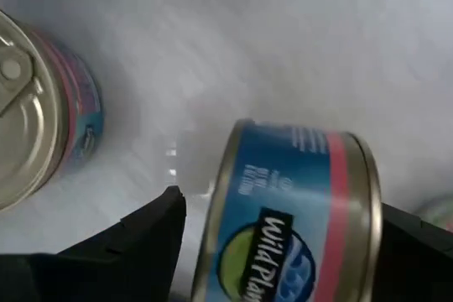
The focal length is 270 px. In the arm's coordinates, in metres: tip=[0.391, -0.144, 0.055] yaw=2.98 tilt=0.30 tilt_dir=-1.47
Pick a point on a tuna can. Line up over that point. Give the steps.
Tuna can: pixel (292, 239)
Where the gripper would land: (259, 200)
Offset right in the image: about 0.008 m
Offset up in the image: about -0.001 m
Image right, in the arm's axes = (cos(yaw), sin(yaw)) = (cos(2.98), sin(2.98)) = (-0.987, 0.161)
Image up, in the arm's axes = (-sin(yaw), cos(yaw)) = (-0.161, -0.987)
Move = offset right * image right + offset up * image up = 0.008 * (-0.987, 0.161) + (-0.001) * (-0.161, -0.987) = (-0.008, 0.002) m
New position = tip + move = (0.391, -0.144) + (-0.008, 0.002) = (0.383, -0.142) m
Distance to move = sqrt((-0.008)^2 + 0.002^2) = 0.008 m
Lined up before moving (within 0.02 m)? 0.008 < 0.02, so yes
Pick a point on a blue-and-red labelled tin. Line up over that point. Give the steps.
Blue-and-red labelled tin: pixel (75, 80)
Where the gripper would land: (259, 200)
Offset right in the image: about -0.079 m
Offset up in the image: about 0.050 m
Image right, in the arm's axes = (cos(yaw), sin(yaw)) = (cos(2.98), sin(2.98)) = (-0.987, 0.161)
Image up, in the arm's axes = (-sin(yaw), cos(yaw)) = (-0.161, -0.987)
Move = offset right * image right + offset up * image up = -0.079 * (-0.987, 0.161) + 0.050 * (-0.161, -0.987) = (0.070, -0.062) m
New position = tip + move = (0.391, -0.144) + (0.070, -0.062) = (0.461, -0.206) m
Distance to move = sqrt(0.070^2 + (-0.062)^2) = 0.094 m
Lined up before moving (within 0.02 m)? 0.094 >= 0.02, so no
